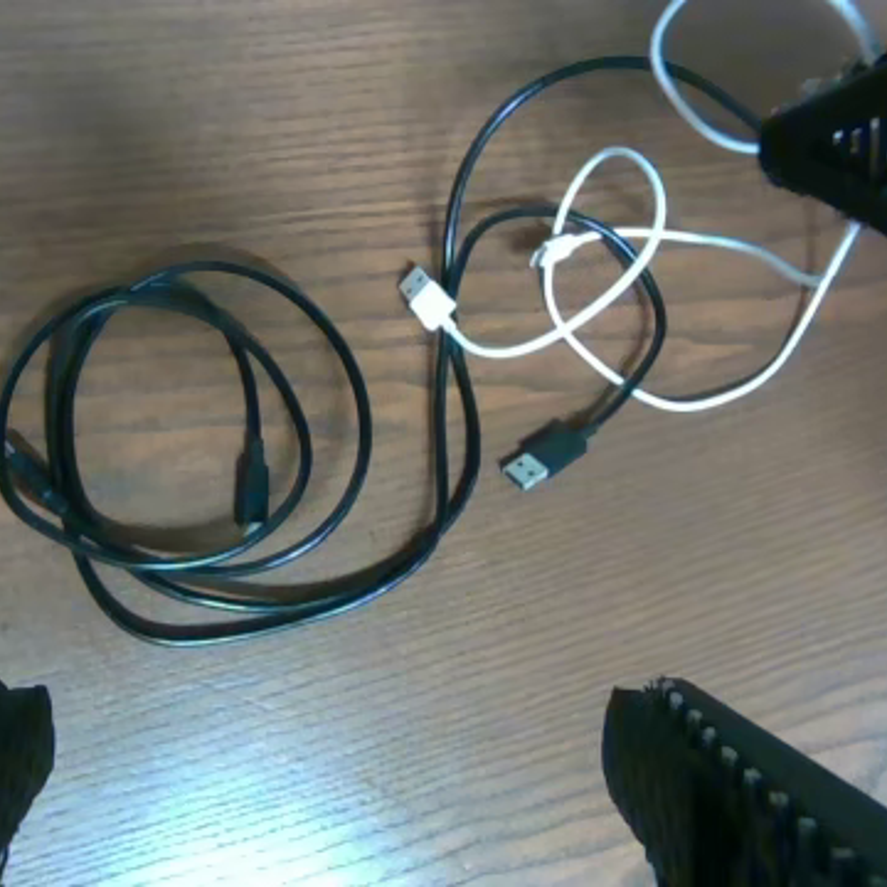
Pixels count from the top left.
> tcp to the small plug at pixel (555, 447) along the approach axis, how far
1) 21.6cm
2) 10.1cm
1) 21.6cm
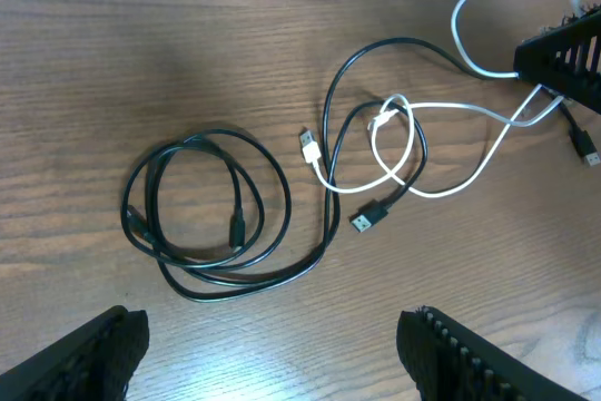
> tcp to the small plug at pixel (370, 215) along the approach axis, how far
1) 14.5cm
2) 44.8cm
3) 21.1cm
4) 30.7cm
3) 21.1cm
